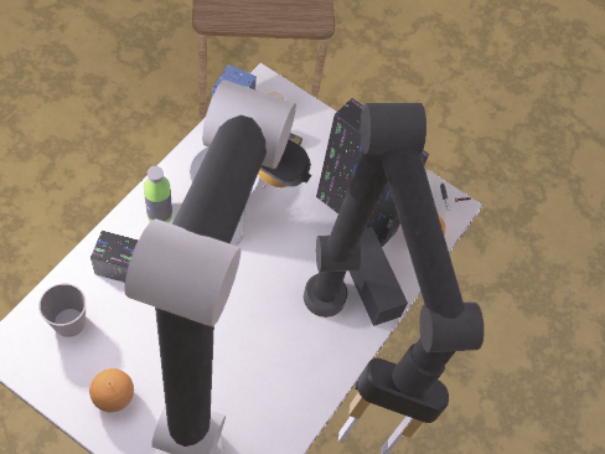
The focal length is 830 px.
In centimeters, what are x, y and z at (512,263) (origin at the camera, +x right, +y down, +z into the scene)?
(70.6, 12.3, 278.8)

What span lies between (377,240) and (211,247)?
2.691ft

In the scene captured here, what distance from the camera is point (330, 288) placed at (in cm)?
154.3

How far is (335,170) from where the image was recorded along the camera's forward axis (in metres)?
1.628

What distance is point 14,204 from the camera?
8.890 ft

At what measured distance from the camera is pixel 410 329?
263.5 centimetres

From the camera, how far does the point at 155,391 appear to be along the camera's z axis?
151.8cm

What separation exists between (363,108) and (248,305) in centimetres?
67.0

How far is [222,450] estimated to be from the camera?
1.446 m

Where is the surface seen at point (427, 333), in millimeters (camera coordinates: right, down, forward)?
(165, 140, 1099)

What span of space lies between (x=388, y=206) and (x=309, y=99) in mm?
407

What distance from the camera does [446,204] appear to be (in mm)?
1767

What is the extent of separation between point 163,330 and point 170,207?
2.373 feet

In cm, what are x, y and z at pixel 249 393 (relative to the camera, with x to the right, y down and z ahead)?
(-9.7, 30.8, 153.3)

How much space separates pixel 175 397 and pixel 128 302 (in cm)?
50.1

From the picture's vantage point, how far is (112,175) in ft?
9.178

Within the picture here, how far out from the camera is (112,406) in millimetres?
1445
